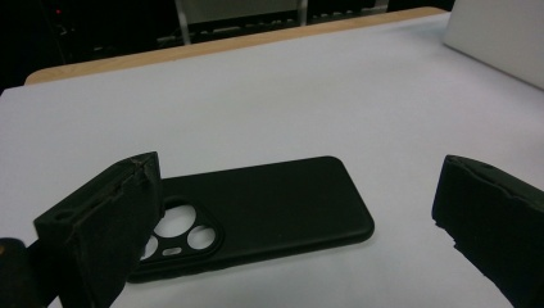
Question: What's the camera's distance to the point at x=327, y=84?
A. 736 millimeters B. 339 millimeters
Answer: B.

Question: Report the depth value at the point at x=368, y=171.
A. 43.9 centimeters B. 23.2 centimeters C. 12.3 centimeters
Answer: B.

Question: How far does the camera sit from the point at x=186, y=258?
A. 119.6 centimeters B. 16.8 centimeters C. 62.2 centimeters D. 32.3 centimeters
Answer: B.

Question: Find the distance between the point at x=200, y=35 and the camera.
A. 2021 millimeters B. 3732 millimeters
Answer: A.

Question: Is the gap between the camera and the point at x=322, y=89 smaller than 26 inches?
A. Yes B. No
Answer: A.

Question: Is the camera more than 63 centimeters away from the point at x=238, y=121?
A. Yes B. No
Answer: B.

